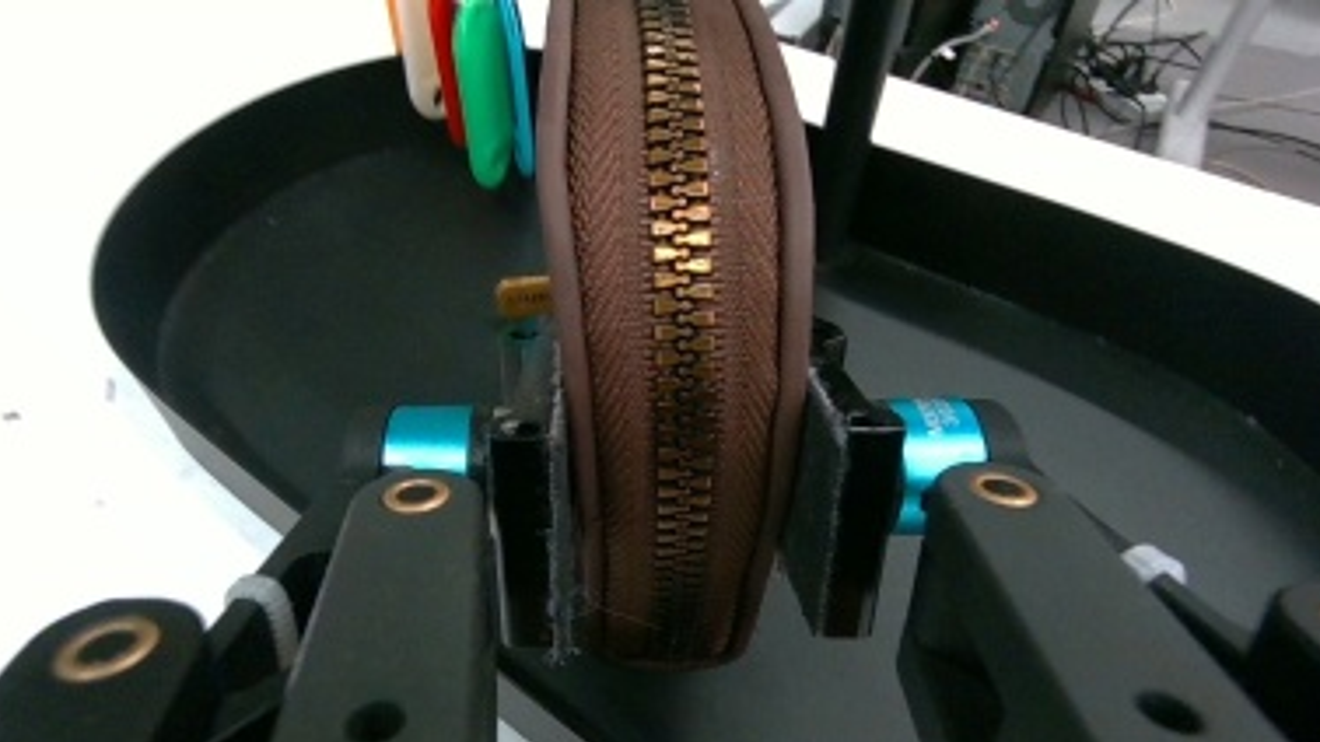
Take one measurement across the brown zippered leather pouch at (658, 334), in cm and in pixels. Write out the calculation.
Real size ≈ 2.7 cm
Edges: (558, 334), (807, 334)
Size in pixels = 807 − 558 = 249 px
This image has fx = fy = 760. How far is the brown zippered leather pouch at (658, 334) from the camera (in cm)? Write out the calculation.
Depth = focal length × real size / size in pixels = 760 × 2.7 / 249 = 8.2 cm
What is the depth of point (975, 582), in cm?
6.5
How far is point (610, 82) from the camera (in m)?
0.081
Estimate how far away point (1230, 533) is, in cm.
14.7
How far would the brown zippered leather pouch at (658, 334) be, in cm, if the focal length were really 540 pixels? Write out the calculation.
Depth = focal length × real size / size in pixels = 540 × 2.7 / 249 = 5.9 cm
